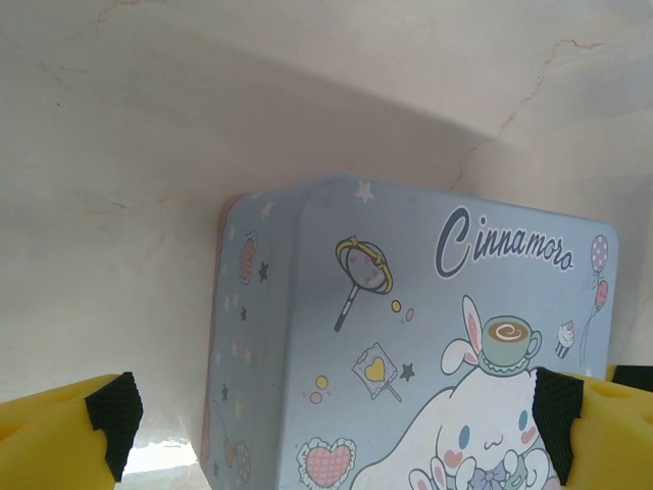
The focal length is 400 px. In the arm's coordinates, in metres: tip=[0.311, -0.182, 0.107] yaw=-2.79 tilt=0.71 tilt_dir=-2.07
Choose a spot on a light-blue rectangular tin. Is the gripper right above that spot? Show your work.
Light-blue rectangular tin: pixel (408, 306)
Where the gripper would land: (302, 372)
Offset right in the image ≈ 0.037 m
Offset up in the image ≈ 0.013 m
Image right, in the arm's axes = (cos(yaw), sin(yaw)) = (cos(-2.79), sin(-2.79)) = (-0.939, -0.344)
Image up, in the arm's axes = (-sin(yaw), cos(yaw)) = (0.344, -0.939)
Move = offset right × image right + offset up × image up = 0.037 × (-0.939, -0.344) + 0.013 × (0.344, -0.939) = (-0.030, -0.025) m
New position = tip + move = (0.311, -0.182) + (-0.030, -0.025) = (0.281, -0.207) m
Length of the move = √((-0.030)² + (-0.025)²) = 0.039 m
Lined up (within 0.02 m)? 0.039 ≥ 0.02, so no
